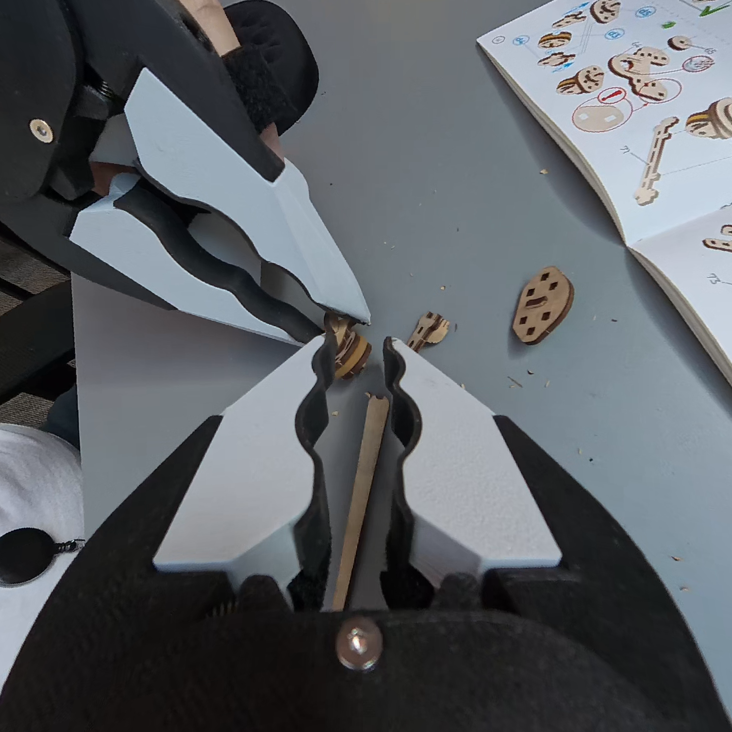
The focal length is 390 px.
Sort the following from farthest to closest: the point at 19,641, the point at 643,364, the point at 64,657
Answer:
the point at 19,641
the point at 643,364
the point at 64,657

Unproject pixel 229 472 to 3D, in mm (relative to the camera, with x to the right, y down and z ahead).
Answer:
(-28, 22, 79)

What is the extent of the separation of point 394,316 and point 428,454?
101 mm

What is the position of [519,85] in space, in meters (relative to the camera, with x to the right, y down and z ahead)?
(0.074, -0.136, 0.192)

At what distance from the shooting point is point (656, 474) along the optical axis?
128 mm

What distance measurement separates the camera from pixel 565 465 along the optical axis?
0.136m

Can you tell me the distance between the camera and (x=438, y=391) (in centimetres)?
10.3

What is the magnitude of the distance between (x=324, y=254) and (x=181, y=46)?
6.5cm

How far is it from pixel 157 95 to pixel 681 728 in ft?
0.525

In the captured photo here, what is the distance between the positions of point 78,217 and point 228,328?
0.260 feet

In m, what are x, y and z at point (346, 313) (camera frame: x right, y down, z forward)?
(-0.008, -0.020, 0.154)

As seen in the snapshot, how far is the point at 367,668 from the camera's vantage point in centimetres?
4.9

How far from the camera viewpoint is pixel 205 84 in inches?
4.08

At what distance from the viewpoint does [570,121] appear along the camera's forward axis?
0.564 feet

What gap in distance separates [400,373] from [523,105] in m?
0.168

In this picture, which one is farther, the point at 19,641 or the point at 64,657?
the point at 19,641

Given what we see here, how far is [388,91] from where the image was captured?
22.6 cm

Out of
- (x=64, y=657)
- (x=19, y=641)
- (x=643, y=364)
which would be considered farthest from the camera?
(x=19, y=641)

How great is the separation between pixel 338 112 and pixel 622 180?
15.9cm

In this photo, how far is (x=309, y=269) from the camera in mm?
137

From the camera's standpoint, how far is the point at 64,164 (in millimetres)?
122
